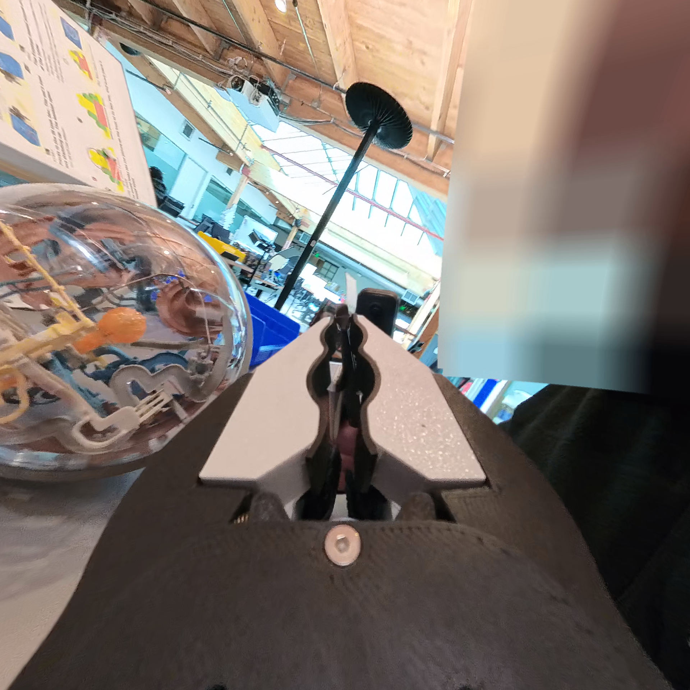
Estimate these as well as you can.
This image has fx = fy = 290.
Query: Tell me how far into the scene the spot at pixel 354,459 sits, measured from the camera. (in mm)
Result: 224
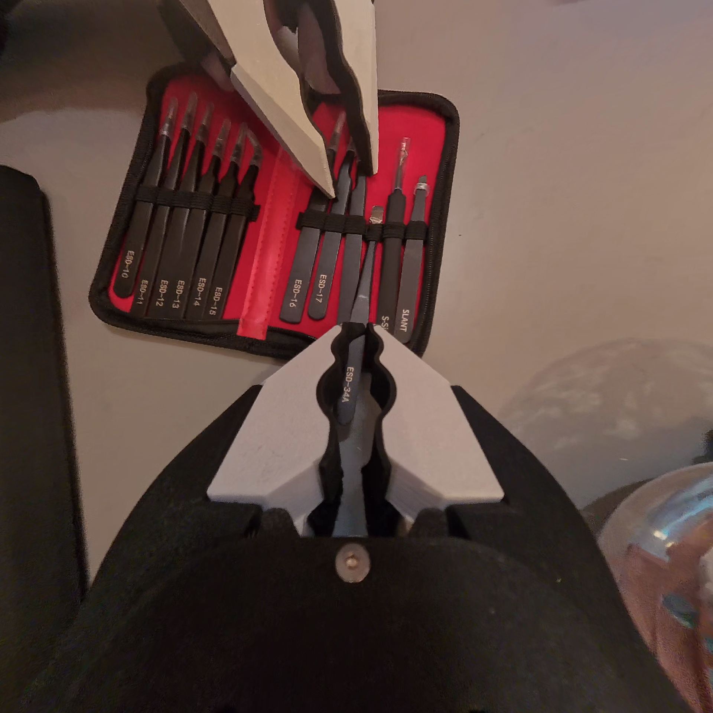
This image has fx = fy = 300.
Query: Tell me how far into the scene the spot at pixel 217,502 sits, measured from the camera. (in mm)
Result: 62
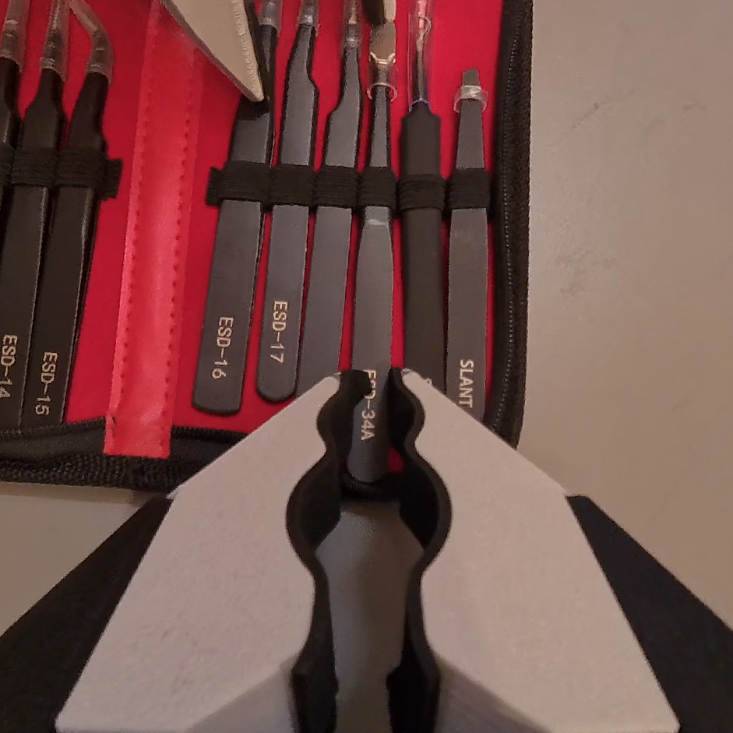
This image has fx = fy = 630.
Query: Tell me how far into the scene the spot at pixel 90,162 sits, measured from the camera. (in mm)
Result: 165
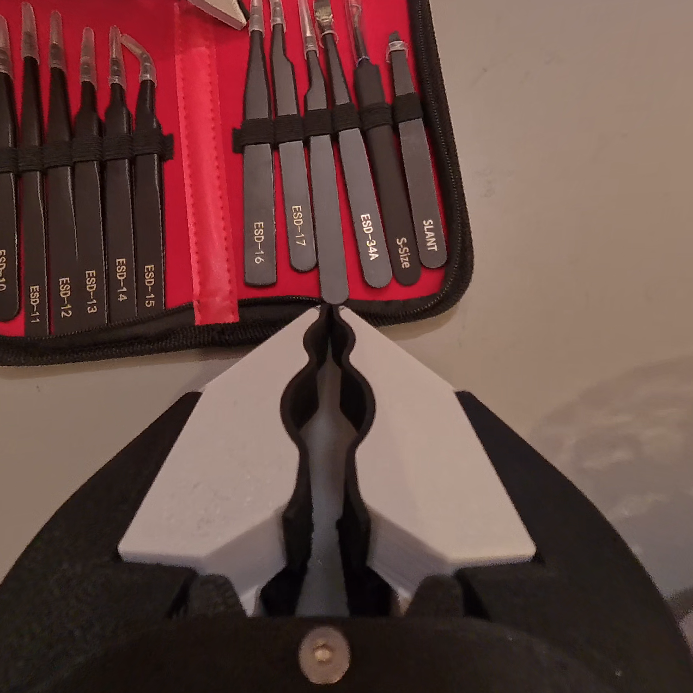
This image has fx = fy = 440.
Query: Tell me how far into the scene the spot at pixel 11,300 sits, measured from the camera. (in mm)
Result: 153
